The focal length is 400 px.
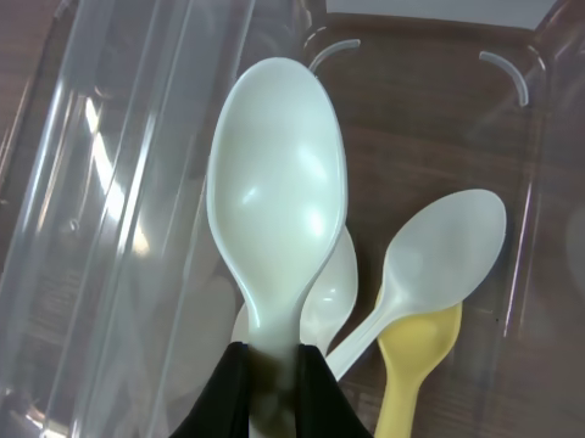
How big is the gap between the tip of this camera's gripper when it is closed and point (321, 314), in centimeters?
8.0

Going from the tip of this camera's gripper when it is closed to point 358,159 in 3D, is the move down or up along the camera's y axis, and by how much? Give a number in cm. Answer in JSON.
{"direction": "up", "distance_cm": 6.3}

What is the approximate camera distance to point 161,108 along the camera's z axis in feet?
0.688

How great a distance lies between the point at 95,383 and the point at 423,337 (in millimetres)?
161

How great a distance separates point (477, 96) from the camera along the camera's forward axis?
188mm

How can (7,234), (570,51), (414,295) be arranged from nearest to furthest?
(414,295) < (570,51) < (7,234)

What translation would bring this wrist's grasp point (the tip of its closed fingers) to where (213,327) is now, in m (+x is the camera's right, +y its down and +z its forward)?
(-0.033, 0.019, 0.096)

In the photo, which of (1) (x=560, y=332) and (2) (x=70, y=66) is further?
(2) (x=70, y=66)

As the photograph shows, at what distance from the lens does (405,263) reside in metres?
0.167

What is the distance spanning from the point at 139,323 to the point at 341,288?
0.104 m

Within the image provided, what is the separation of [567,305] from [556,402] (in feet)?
0.131

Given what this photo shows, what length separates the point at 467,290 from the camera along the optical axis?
164 mm

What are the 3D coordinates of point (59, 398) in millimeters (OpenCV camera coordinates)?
(-121, 93, 197)

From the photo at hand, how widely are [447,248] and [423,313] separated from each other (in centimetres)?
2.8

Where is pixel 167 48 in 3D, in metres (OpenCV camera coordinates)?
(-0.069, -0.095, 0.214)

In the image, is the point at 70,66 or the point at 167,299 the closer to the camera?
the point at 167,299

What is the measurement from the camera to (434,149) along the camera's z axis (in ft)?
0.615

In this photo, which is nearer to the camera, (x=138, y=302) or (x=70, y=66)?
(x=138, y=302)

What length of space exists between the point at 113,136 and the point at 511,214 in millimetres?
202

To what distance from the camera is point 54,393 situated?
0.198 metres

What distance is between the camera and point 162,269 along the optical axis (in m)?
0.198

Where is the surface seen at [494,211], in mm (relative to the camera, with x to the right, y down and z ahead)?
(83, -3, 167)

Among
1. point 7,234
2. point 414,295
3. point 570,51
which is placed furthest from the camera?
point 7,234

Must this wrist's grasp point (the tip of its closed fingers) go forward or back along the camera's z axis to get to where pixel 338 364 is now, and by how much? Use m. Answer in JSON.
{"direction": "forward", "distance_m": 0.073}

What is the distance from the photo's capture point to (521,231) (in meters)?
0.178

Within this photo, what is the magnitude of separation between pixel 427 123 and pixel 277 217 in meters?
0.117

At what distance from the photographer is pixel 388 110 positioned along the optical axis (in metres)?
0.193
